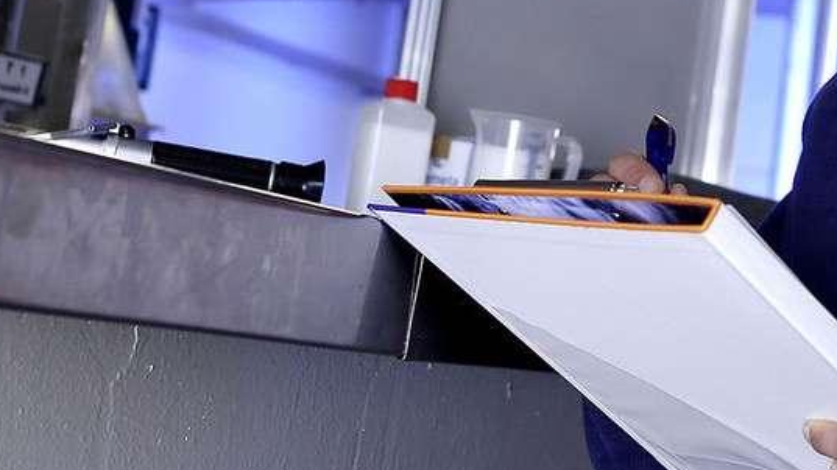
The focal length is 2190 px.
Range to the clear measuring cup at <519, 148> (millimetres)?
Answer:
2314 millimetres
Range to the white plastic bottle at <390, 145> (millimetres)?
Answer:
2212 millimetres
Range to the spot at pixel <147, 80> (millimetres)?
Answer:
2574 millimetres
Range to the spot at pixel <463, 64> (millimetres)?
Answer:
2602 millimetres
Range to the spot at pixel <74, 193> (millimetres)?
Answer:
1514 millimetres
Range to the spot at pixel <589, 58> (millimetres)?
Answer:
2792 millimetres
